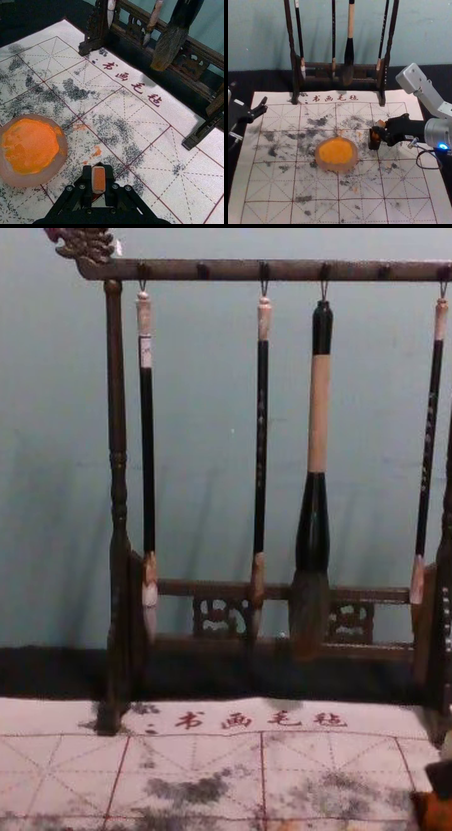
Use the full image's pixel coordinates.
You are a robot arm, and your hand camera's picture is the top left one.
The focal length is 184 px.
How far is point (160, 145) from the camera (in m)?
0.257
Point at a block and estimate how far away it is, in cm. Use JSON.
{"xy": [99, 179], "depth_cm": 12.5}
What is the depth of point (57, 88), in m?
0.316
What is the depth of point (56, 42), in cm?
39.0
